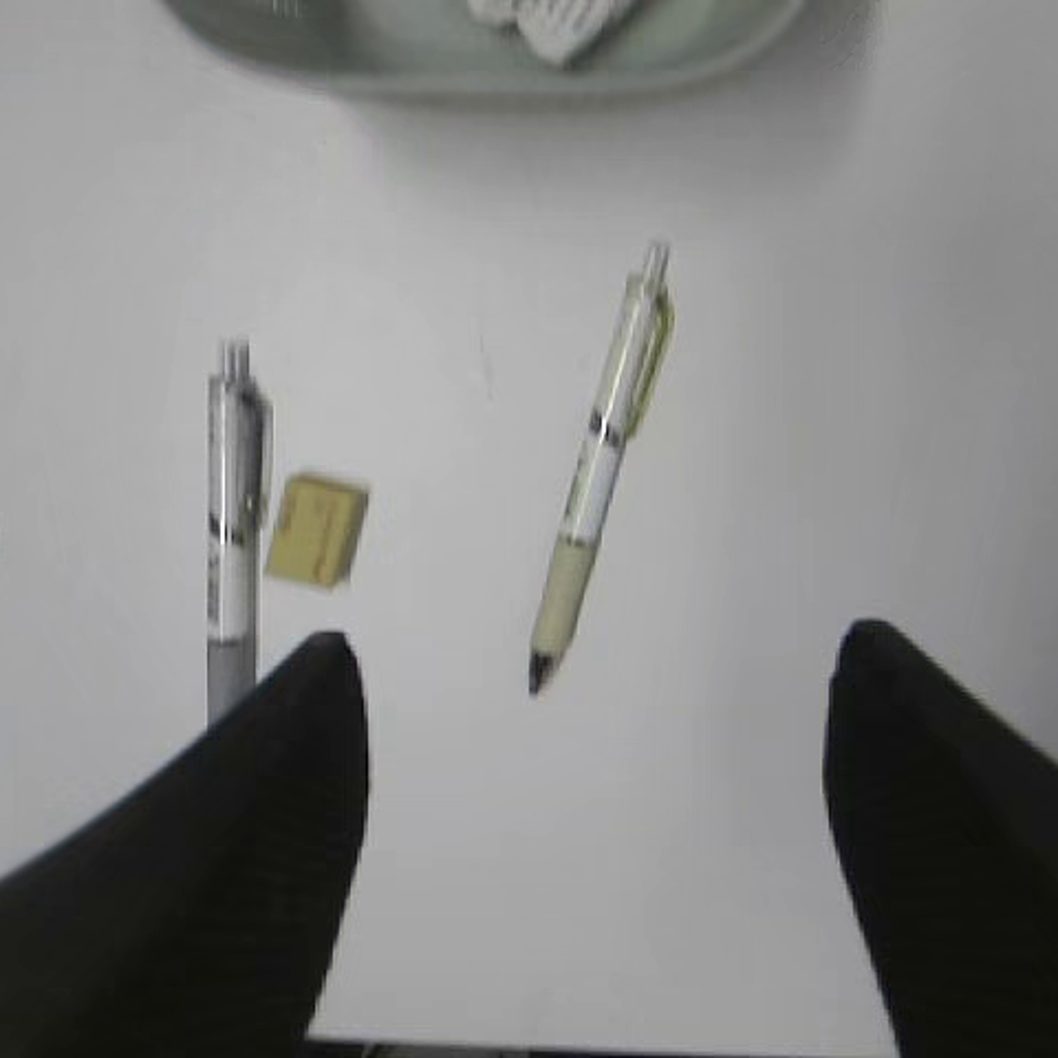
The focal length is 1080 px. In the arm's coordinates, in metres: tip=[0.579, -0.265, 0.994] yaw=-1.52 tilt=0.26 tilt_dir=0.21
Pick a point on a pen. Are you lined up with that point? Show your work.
Pen: pixel (644, 318)
Where the gripper would land: (617, 457)
Error right in the picture ≈ 0.007 m
Error up in the picture ≈ 0.041 m
Picture right, in the arm's axes = (cos(yaw), sin(yaw)) = (cos(-1.52), sin(-1.52)) = (0.051, -0.999)
Picture up, in the arm's axes = (-sin(yaw), cos(yaw)) = (0.999, 0.051)
Move = error right · picture right + error up · picture up = 0.007 · (0.051, -0.999) + 0.041 · (0.999, 0.051) = (0.041, -0.005) m
Goal = tip + move = (0.579, -0.265) + (0.041, -0.005) = (0.620, -0.270) m
Length of the move = √(0.041² + (-0.005)²) = 0.041 m
Lined up (within 0.02 m)? 0.041 ≥ 0.02, so no
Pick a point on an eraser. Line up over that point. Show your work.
Eraser: pixel (322, 508)
Where the gripper would land: (617, 457)
Error right in the picture ≈ -0.088 m
Error up in the picture ≈ -0.016 m
Picture right, in the arm's axes = (cos(yaw), sin(yaw)) = (cos(-1.52), sin(-1.52)) = (0.051, -0.999)
Picture up, in the arm's axes = (-sin(yaw), cos(yaw)) = (0.999, 0.051)
Move = error right · picture right + error up · picture up = -0.088 · (0.051, -0.999) + (-0.016) · (0.999, 0.051) = (-0.020, 0.087) m
Goal = tip + move = (0.579, -0.265) + (-0.020, 0.087) = (0.559, -0.178) m
Length of the move = √((-0.020)² + 0.087²) = 0.089 m
Lined up already (within 0.02 m)? 0.089 ≥ 0.02, so no
